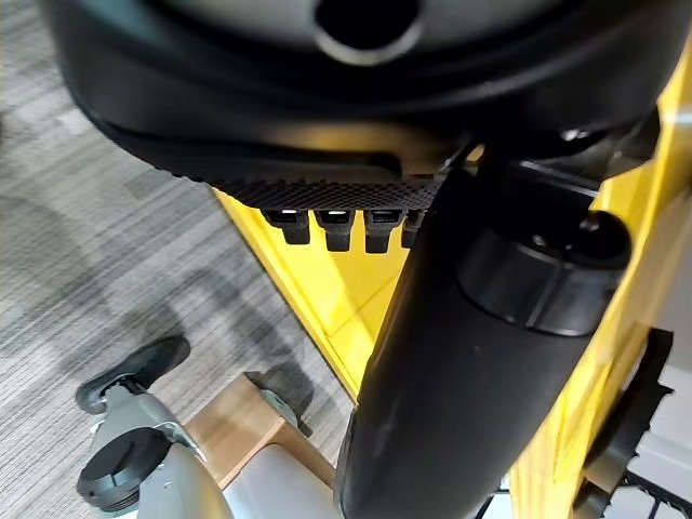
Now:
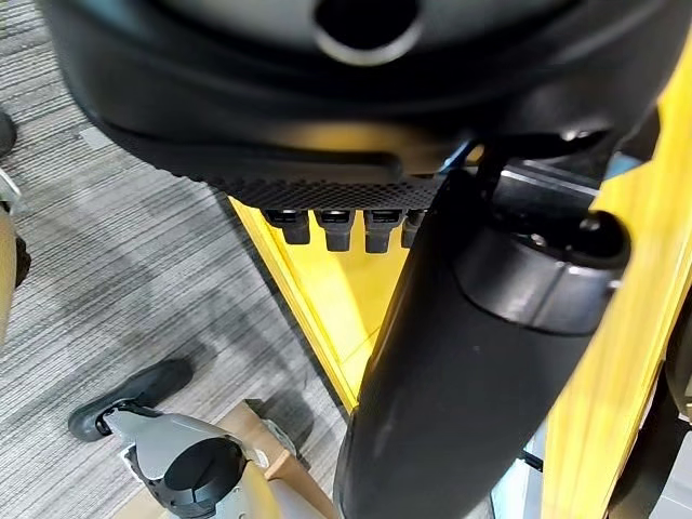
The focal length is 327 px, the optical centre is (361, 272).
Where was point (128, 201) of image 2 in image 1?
[112, 184]
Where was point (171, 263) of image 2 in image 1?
[160, 244]
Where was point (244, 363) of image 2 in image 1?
[241, 338]
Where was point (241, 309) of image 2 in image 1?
[234, 286]
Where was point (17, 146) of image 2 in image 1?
[4, 136]
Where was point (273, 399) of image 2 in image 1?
[271, 371]
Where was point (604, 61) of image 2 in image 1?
on the gripper
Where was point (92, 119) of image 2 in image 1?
on the gripper
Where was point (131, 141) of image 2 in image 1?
on the gripper
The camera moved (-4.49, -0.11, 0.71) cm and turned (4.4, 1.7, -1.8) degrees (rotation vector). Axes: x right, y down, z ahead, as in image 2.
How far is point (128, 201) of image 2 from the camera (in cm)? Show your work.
In image 1: (112, 184)
Lens distortion: small
Without the rotation = (112, 184) rotated by (-4.4, -1.7, 1.8) degrees = (104, 201)
Parallax in x = 104 - 128 = -24 px
Pixels from centre = 104 - 361 = -257 px
Depth = (focal length * move right - pixels from centre * move ahead) / parallax = (327 * (-4.49) - (-257) * 0.71) / (-24) = (-1468.23 - (-182.47)) / (-24) = -1285.76 / (-24) = 53.6 cm
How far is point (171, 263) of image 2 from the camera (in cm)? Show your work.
In image 1: (160, 244)
Lens distortion: small
Without the rotation = (160, 244) rotated by (-4.4, -1.7, 1.8) degrees = (148, 262)
Parallax in x = 148 - 171 = -23 px
Pixels from centre = 148 - 361 = -213 px
Depth = (focal length * move right - pixels from centre * move ahead) / parallax = (327 * (-4.49) - (-213) * 0.71) / (-23) = (-1468.23 - (-151.23)) / (-23) = -1317 / (-23) = 57.3 cm
